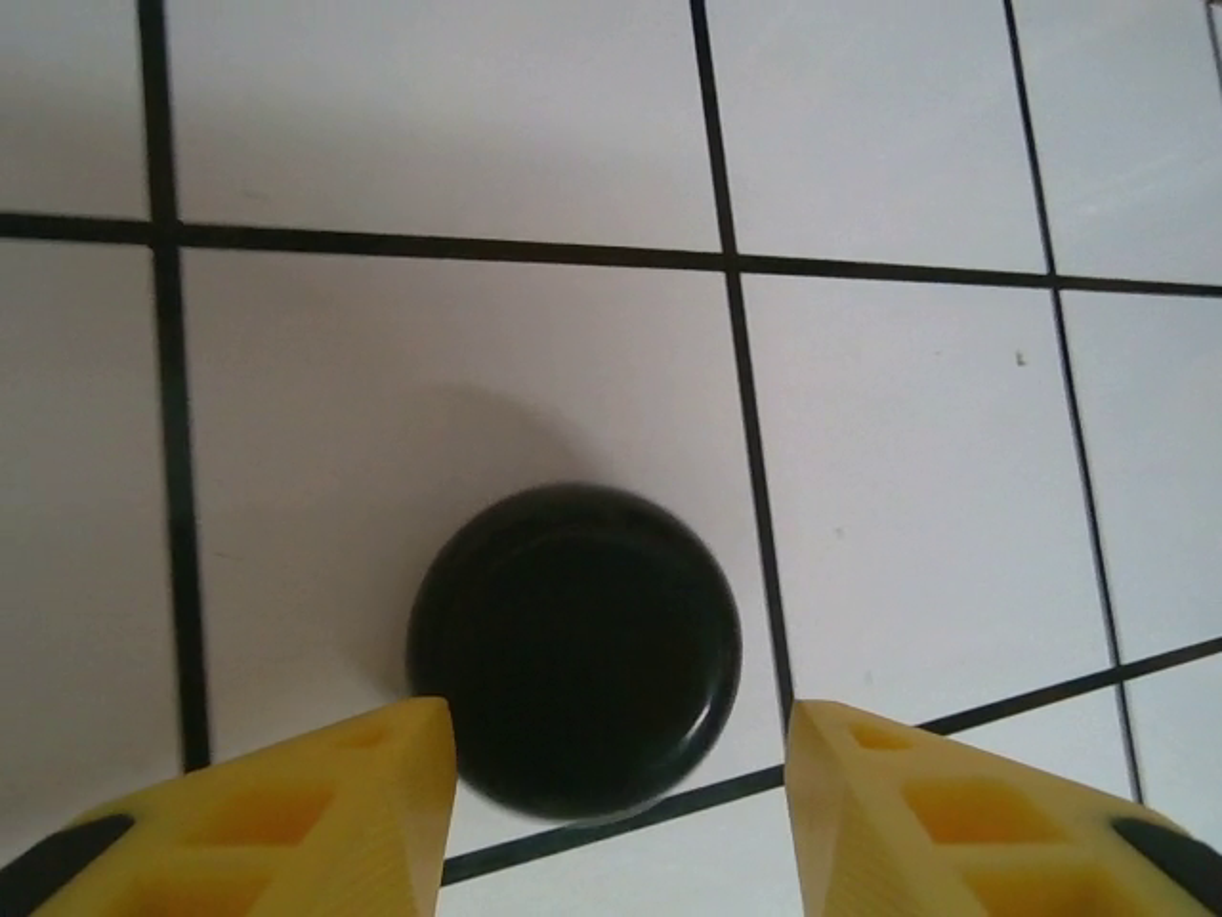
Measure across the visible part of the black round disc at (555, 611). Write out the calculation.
Physical span ≈ 4.7 cm
Opposite edges: (493, 504), (662, 795)
Span in the image = √((662 − 493)² + (795 − 504)²) = 337 px
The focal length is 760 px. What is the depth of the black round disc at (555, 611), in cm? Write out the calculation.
Depth = focal length × physical span ÷ span in the image = 760 × 4.7 ÷ 337 = 10.6 cm
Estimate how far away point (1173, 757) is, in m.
0.189
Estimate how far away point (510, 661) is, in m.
0.100
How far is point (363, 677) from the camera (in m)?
0.115
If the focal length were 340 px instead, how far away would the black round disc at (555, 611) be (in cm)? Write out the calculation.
Depth = focal length × physical span ÷ span in the image = 340 × 4.7 ÷ 337 = 4.7 cm
